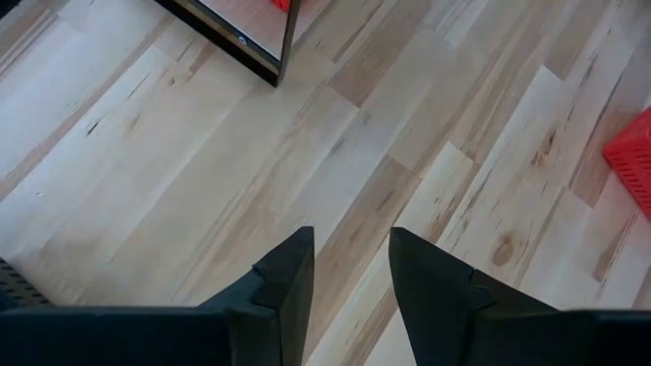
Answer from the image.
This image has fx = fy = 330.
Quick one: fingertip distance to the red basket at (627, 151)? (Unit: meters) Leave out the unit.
0.376
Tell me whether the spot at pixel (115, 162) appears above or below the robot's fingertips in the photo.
above
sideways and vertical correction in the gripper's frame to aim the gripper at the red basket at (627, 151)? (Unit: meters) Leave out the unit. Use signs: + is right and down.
0.296, 0.026
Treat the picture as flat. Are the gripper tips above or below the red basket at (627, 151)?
below
